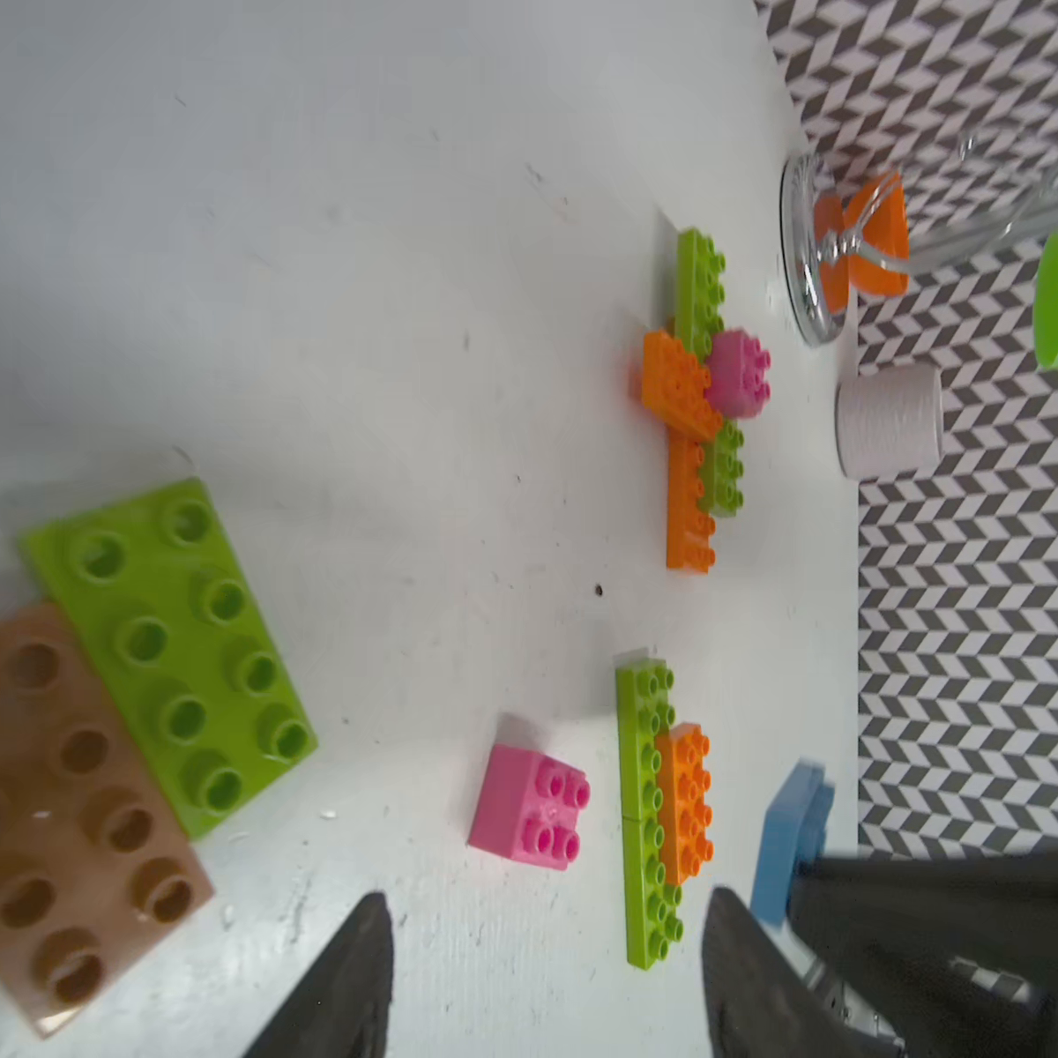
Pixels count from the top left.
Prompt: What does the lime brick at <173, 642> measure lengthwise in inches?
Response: ~2.5 in

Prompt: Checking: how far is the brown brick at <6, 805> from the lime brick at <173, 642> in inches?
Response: ~1.3 in

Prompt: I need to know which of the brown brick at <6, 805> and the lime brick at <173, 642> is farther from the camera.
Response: the lime brick

